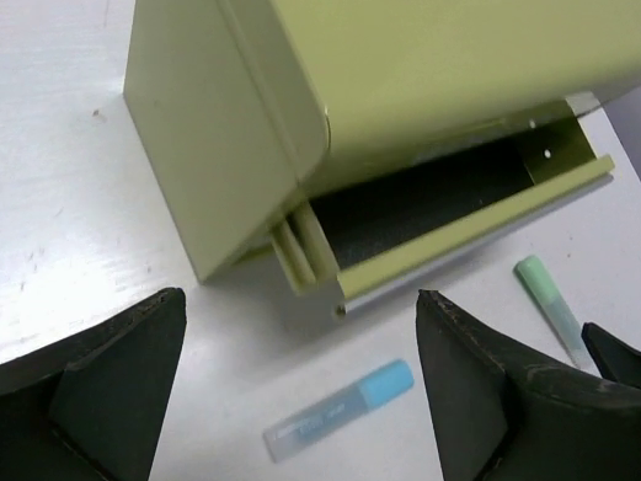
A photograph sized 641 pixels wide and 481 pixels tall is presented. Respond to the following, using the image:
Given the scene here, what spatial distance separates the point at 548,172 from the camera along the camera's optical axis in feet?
1.203

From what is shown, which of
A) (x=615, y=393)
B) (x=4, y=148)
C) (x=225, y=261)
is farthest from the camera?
(x=4, y=148)

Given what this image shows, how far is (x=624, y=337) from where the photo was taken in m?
0.504

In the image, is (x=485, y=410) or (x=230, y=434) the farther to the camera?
(x=230, y=434)

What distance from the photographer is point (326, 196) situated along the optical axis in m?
0.253

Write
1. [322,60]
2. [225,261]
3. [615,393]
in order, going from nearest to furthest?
[615,393] → [322,60] → [225,261]

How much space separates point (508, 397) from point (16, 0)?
0.401 metres

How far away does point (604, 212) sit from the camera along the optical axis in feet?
1.812

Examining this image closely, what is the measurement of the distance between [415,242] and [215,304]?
0.511 ft

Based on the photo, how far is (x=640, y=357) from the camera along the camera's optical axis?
0.917ft

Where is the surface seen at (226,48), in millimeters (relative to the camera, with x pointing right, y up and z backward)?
(-37, 76, -191)

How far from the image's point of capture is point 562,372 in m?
0.084

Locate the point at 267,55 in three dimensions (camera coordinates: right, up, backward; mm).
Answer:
(-19, 65, -169)

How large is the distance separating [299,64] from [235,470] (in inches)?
10.10

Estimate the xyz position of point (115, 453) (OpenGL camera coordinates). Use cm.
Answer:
(-4.2, -4.4, -9.8)

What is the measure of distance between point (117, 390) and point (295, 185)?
0.334 ft

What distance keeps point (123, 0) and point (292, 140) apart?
0.932ft

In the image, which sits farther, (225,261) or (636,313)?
(636,313)

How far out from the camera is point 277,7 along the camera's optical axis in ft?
0.518

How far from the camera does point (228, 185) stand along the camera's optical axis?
9.14 inches

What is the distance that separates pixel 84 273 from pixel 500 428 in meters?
0.284

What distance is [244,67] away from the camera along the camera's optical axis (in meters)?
0.185

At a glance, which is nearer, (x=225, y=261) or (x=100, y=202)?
(x=225, y=261)
